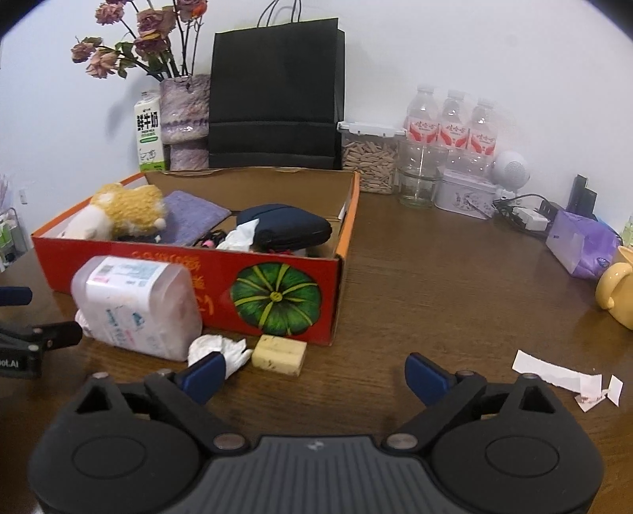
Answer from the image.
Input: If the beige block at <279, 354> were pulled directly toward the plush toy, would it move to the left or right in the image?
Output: left
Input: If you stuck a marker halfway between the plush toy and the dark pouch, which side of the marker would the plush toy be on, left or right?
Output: left
